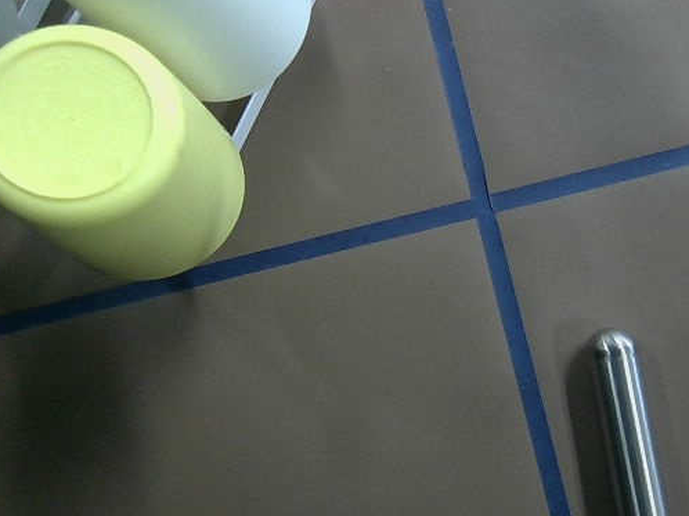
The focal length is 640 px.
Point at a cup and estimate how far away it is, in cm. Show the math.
Location: (104, 154)
Opposite edges: (44, 235), (164, 67)
Span in the image = √((164 − 44)² + (235 − 67)²) = 206 px
Physical span ≈ 5.7 cm
Depth = focal length × physical span / span in the image = 640 × 5.7 / 206 = 17.7 cm
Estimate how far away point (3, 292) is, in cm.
33.2
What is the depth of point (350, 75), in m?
0.327
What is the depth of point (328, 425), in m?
0.323
